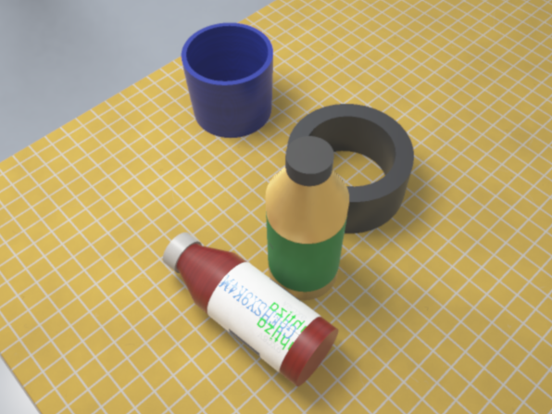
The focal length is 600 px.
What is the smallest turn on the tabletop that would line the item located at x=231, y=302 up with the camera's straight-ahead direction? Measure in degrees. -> 50 deg
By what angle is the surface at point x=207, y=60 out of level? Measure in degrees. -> 88 deg
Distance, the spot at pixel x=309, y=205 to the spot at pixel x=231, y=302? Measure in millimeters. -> 98 mm
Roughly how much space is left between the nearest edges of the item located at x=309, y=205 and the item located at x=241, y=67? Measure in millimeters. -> 121 mm
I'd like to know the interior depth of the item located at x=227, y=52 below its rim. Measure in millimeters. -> 70 mm
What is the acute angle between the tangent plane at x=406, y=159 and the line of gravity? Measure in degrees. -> 90 deg
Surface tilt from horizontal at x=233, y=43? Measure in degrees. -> 88 deg
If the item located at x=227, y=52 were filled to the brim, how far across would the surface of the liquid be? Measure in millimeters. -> 73 mm
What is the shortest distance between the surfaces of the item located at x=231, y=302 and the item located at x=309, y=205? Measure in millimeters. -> 7 mm
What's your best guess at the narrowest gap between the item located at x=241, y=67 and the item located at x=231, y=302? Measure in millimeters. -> 124 mm
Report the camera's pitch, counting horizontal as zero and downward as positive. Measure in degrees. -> 56 deg
